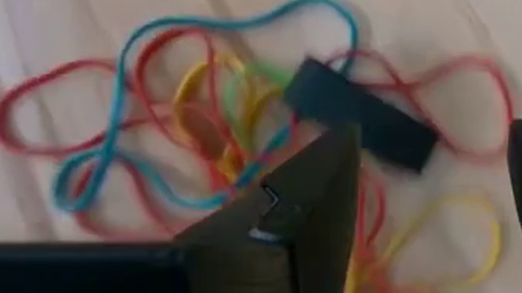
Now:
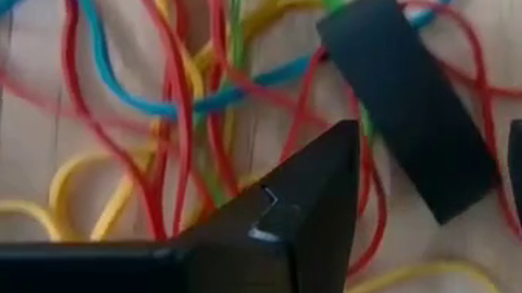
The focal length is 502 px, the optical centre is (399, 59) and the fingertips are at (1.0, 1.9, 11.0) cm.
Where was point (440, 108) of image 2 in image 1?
[380, 114]
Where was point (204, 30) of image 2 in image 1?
[218, 141]
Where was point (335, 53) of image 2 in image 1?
[302, 108]
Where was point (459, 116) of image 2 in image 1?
[396, 114]
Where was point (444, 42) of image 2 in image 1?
[364, 72]
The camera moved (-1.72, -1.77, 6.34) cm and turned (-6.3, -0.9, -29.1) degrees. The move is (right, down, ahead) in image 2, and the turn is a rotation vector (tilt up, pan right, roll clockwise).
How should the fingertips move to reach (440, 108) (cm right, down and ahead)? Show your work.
In image 1: (380, 114)
Lens distortion: small
With the camera's turn undone = (380, 114) rotated by (6.3, 0.9, 29.1) degrees = (377, 47)
Parallax in x = 377 - 440 = -63 px
Pixels from centre = 377 - 399 = -22 px
Depth = (focal length * move right - pixels from centre * move ahead) / parallax = (502 * (-1.72) - (-22) * 6.34) / (-63) = (-863.44 - (-139.48)) / (-63) = -723.96 / (-63) = 11.5 cm
Right of the camera = (x - centre x) * depth / focal length = (440 - 399) * 11.5 / 502 = 0.9 cm
Down from the camera = (y - centre y) * depth / focal length = (108 - 59) * 11.5 / 502 = 1.1 cm
From the fingertips = (right, down, depth) - fingertips = (0.9, 1.1, 11.5) - (1.0, 1.9, 11.0) = (-0.1, -0.8, 0.5) cm
Is that point where the fingertips would close? maybe
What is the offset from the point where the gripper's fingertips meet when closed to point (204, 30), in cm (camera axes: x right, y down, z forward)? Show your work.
In image 1: (218, 141)
Lens distortion: small
With the camera's turn undone = (218, 141) rotated by (6.3, 0.9, 29.1) degrees = (224, -8)
Parallax in y = -8 - 30 = -38 px
Pixels from centre = -8 - 59 = -67 px
Depth = (focal length * move down - pixels from centre * move ahead) / parallax = (502 * (-1.77) - (-67) * 6.34) / (-38) = (-888.54 - (-424.78)) / (-38) = -463.76 / (-38) = 12.2 cm
Right of the camera = (x - centre x) * depth / focal length = (204 - 399) * 12.2 / 502 = -4.7 cm
Down from the camera = (y - centre y) * depth / focal length = (30 - 59) * 12.2 / 502 = -0.7 cm
From the fingertips = (right, down, depth) - fingertips = (-4.7, -0.7, 12.2) - (1.0, 1.9, 11.0) = (-5.7, -2.6, 1.2) cm
Is that point where the fingertips would close? no
